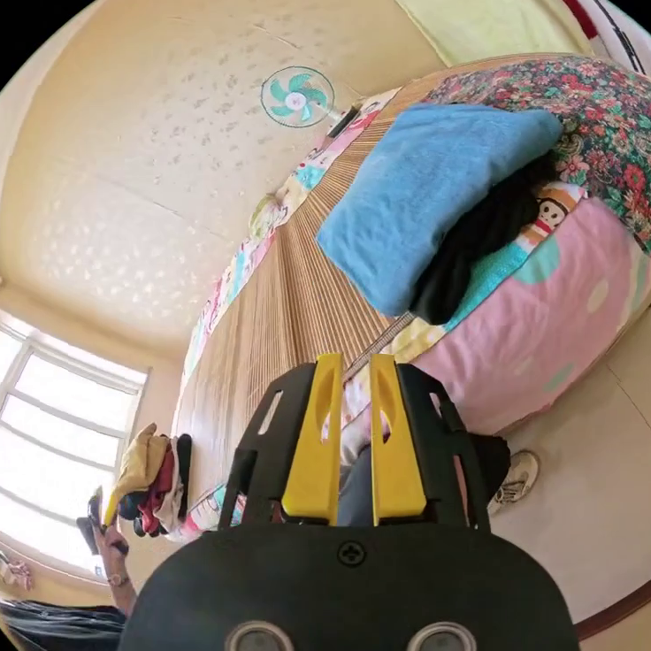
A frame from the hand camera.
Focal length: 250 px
Locate a black garment with one point.
=> (475, 239)
Along the viewing direction, how far away is the spot at (532, 220)? Round it. Say it as you would aloud.
=> fourteen centimetres
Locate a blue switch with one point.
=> not in frame
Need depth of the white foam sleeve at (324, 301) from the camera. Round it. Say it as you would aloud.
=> not in frame
